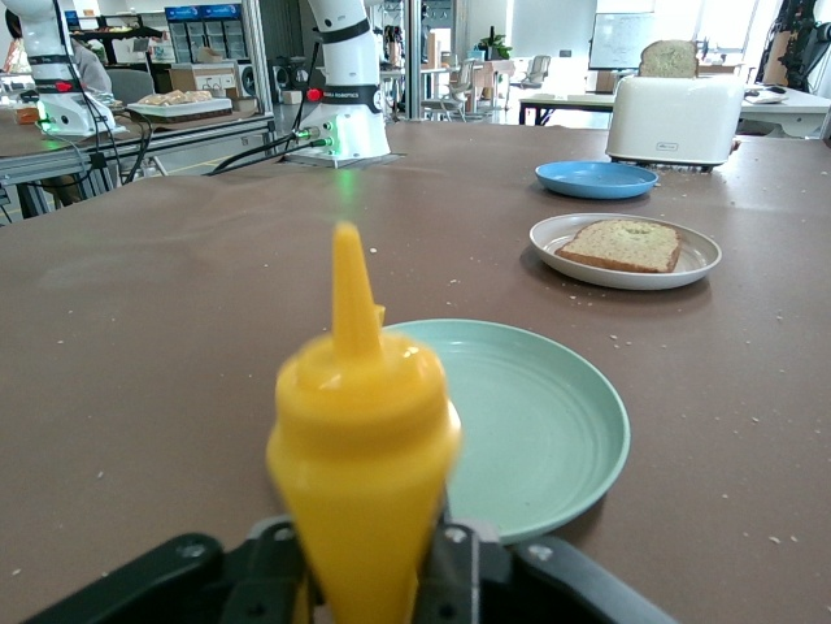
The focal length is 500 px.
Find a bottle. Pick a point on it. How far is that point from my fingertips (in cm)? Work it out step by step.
Where the fingertips would meet: pixel (385, 497), depth ≈ 16.4 cm
Bottle: pixel (365, 441), depth ≈ 10.2 cm
Ahead = object depth − fingertip depth = 10.2 − 16.4 = -6.2 cm
Right of the fingertips ≈ 0.0 cm
Down from the fingertips ≈ -3.4 cm
Straight-line distance = √(ahead² + right² + down²) = √((-6.2)² + 0.0² + (-3.4)²) = 7.1 cm
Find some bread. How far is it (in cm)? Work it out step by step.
Position in the image: (630, 246)
Edges: (570, 240), (680, 250)
Size in pixels = √((680 − 570)² + (250 − 240)²) = 110 px
Actual size ≈ 11.4 cm
Depth = focal length × actual size / size in pixels = 500 × 11.4 / 110 = 51.8 cm
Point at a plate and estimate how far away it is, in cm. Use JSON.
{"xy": [543, 419], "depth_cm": 31.5}
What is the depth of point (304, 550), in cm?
11.2
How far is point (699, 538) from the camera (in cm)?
24.4
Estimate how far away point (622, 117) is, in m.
1.000
